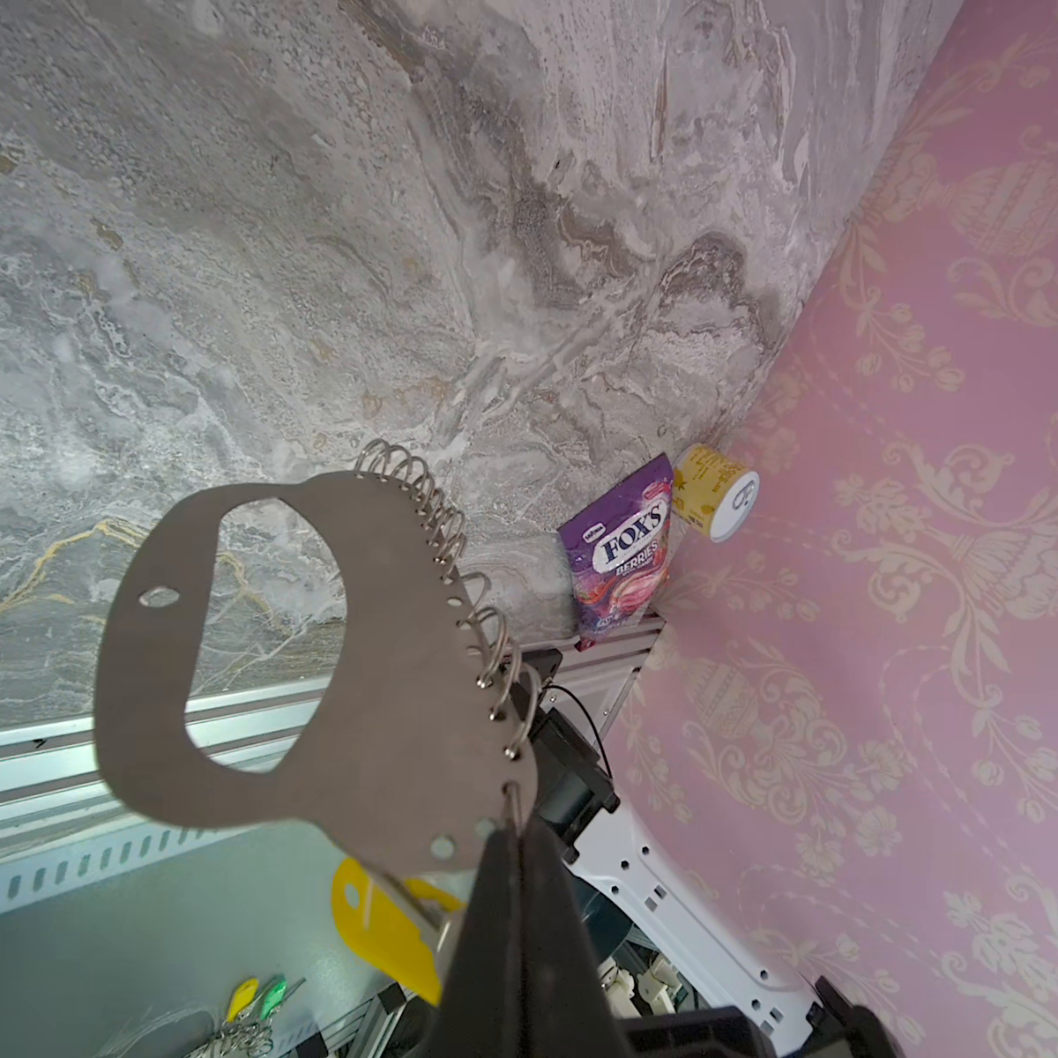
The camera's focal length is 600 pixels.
1. What width must the gripper clear to close on the yellow can?
85 mm
2. Give the depth of the yellow can relative to the camera.
566 mm
3. Looking at this photo, what's the depth of the purple candy bag?
547 mm
